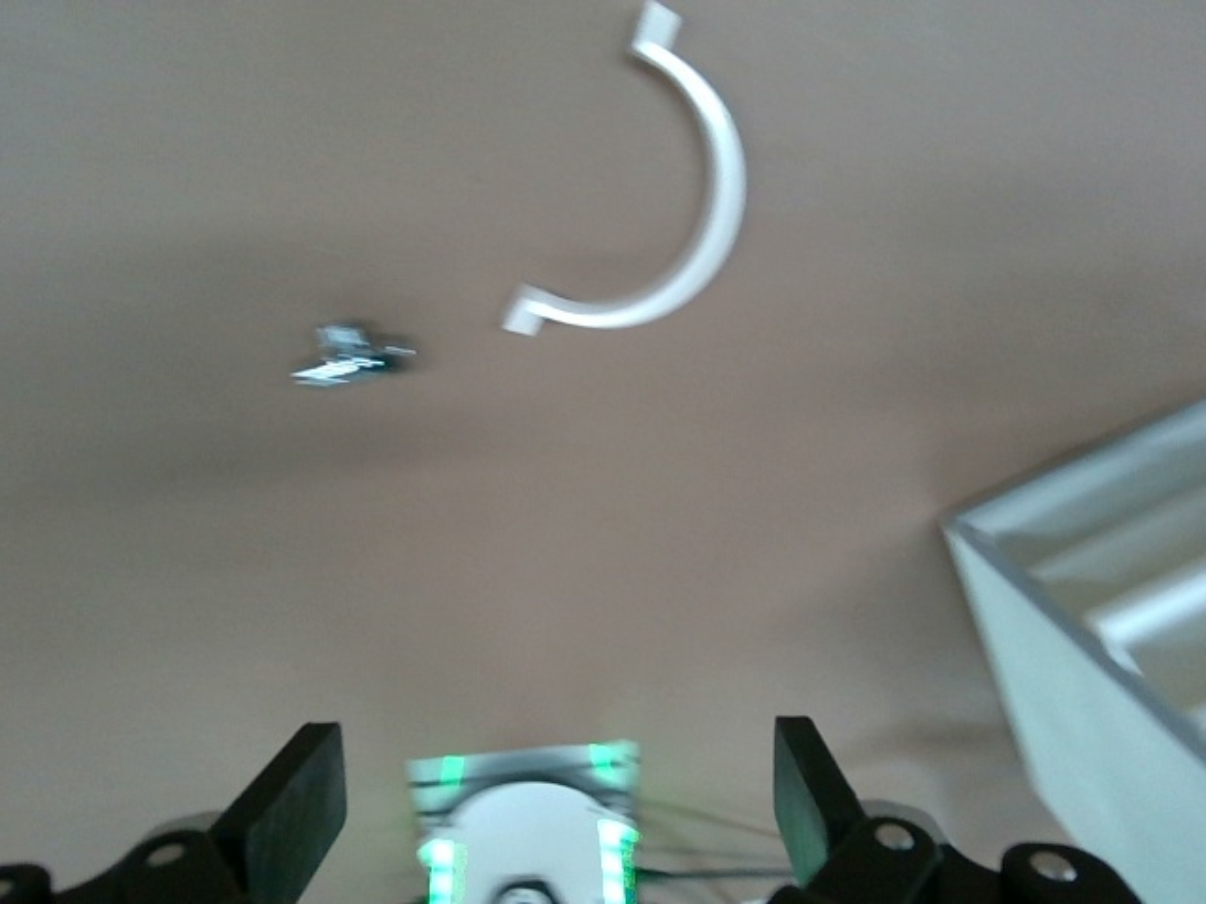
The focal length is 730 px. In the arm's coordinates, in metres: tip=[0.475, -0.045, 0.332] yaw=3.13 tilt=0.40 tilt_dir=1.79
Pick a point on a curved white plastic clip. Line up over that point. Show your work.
Curved white plastic clip: pixel (534, 306)
Going straight down, the gripper lands at: (538, 320)
Offset right in the picture ≈ -0.001 m
Offset up in the picture ≈ 0.012 m
Picture right, in the arm's axes = (cos(yaw), sin(yaw)) = (cos(3.13), sin(3.13)) = (-1.000, 0.012)
Picture up, in the arm's axes = (-sin(yaw), cos(yaw)) = (-0.012, -1.000)
Move = offset right · picture right + offset up · picture up = -0.001 · (-1.000, 0.012) + 0.012 · (-0.012, -1.000) = (0.001, -0.012) m
Goal = tip + move = (0.475, -0.045) + (0.001, -0.012) = (0.476, -0.057) m
Distance to move = √(0.001² + (-0.012)²) = 0.012 m
Lined up before the move (within 0.02 m)? 0.012 < 0.02, so yes
